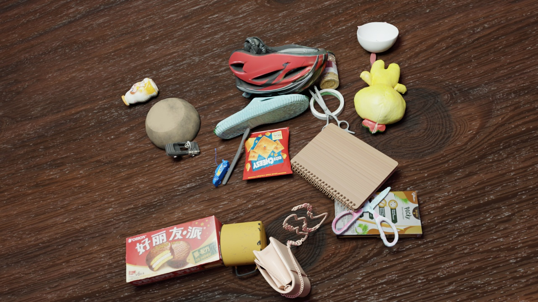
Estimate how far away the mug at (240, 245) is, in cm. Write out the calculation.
Opposite edges: (241, 222), (241, 276)
Actual size ≈ 12.6 cm
Apparent size = 276 - 222 = 54 px
Focal length ≈ 390 px
Depth = focal length · actual size / apparent size = 390 · 12.6 / 54 = 91.0 cm
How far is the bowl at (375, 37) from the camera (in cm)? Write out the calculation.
Opposite edges: (356, 35), (398, 35)
Actual size ≈ 12.0 cm
Apparent size = 398 - 356 = 42 px
Depth = focal length · actual size / apparent size = 390 · 12.0 / 42 = 111.4 cm
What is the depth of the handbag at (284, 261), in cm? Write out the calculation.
Opposite edges: (308, 203), (286, 297)
Actual size ≈ 20.3 cm
Apparent size = √((308 - 286)² + (297 - 203)²) = 97 px
Depth = focal length · actual size / apparent size = 390 · 20.3 / 97 = 81.6 cm
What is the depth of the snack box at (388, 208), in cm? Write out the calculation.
Opposite edges: (335, 224), (420, 212)
Actual size ≈ 19.9 cm
Apparent size = √((420 - 335)² + (224 - 212)²) = 86 px
Depth = focal length · actual size / apparent size = 390 · 19.9 / 86 = 90.2 cm
